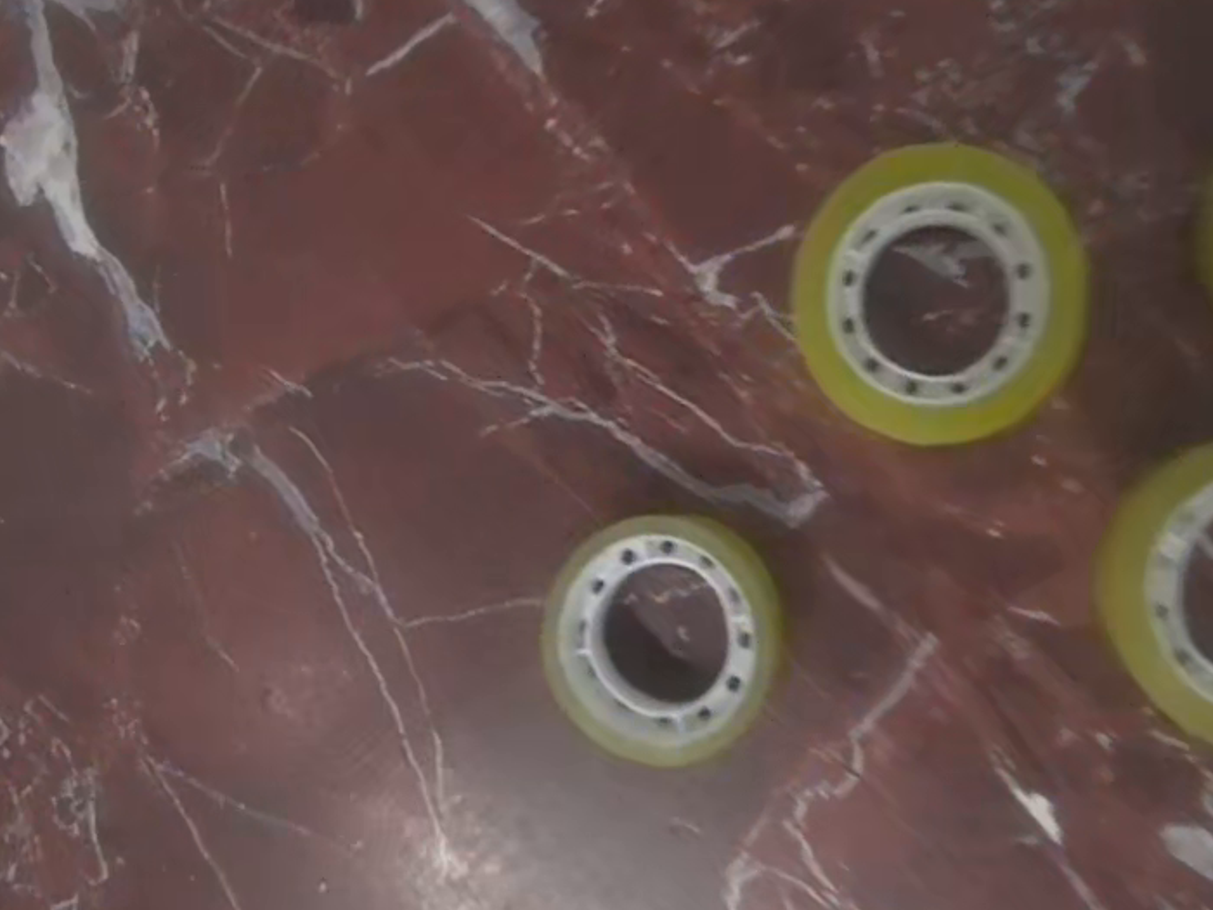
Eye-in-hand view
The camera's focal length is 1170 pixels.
What gripper opening do I need for the tape roll near (972, 193)? Answer in meters. Tell me briefly.
About 0.047 m.

What depth would a depth sensor at the camera report for the tape roll near (972, 193)? Answer in meters. Tell me briefly.
About 0.197 m from the camera.

